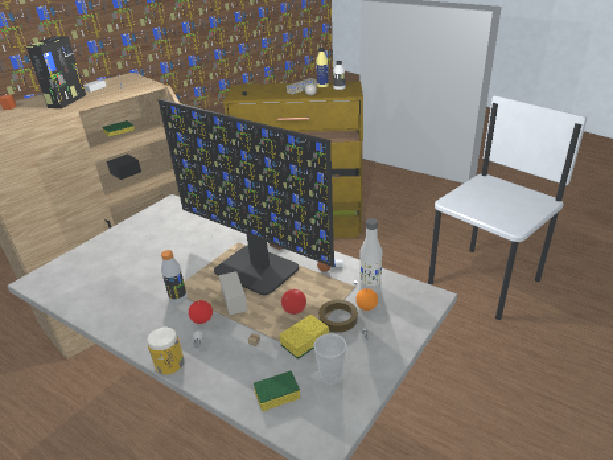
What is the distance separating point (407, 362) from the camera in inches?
47.81

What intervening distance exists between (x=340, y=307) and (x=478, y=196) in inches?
48.83

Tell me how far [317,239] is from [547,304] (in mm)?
1555

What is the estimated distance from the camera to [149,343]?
118.9cm

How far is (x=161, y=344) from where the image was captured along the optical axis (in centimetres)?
118.3

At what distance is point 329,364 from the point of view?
1122 millimetres

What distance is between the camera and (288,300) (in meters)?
1.347

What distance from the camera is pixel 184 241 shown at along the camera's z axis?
5.649 ft

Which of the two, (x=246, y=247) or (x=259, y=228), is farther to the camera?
(x=246, y=247)

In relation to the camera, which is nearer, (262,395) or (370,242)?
(262,395)

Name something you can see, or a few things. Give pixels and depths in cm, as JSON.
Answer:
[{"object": "bottle", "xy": [370, 259], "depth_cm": 135.9}, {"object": "sponge", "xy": [303, 336], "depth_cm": 125.4}, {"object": "box", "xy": [233, 292], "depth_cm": 138.0}]

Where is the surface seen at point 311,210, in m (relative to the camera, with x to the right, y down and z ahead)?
(0.012, -0.047, 1.290)

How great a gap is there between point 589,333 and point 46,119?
2338 mm

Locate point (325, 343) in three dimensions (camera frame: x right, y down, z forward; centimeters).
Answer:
(4.5, 26.2, 117.5)

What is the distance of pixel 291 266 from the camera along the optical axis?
5.086 ft

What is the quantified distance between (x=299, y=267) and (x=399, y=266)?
1.234 meters

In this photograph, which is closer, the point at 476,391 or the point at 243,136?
the point at 243,136

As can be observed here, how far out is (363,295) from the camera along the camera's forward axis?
1.354 meters
